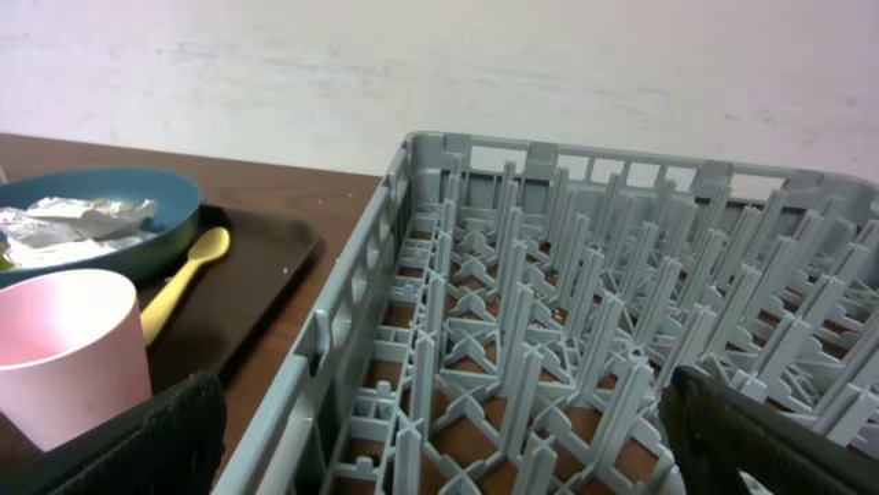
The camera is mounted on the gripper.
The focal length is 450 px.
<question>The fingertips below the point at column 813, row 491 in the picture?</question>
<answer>No</answer>
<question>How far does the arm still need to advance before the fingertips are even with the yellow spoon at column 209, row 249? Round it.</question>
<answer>Approx. 31 cm</answer>
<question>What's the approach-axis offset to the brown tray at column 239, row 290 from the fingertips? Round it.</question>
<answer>Approx. 26 cm</answer>
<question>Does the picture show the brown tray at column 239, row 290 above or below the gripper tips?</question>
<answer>Above</answer>
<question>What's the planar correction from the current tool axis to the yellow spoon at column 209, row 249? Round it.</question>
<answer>Left: 22 cm, down: 11 cm</answer>
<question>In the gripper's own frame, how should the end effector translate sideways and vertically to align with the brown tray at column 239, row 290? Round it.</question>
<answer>Left: 17 cm, down: 12 cm</answer>
